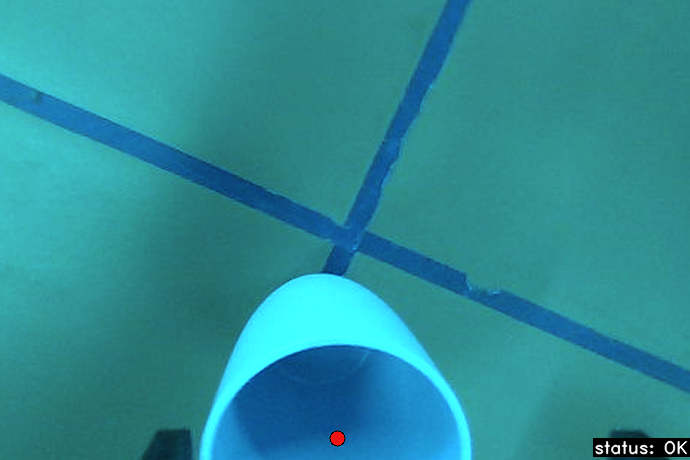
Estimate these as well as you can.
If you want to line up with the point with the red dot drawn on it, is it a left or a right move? left
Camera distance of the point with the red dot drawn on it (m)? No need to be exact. 0.28
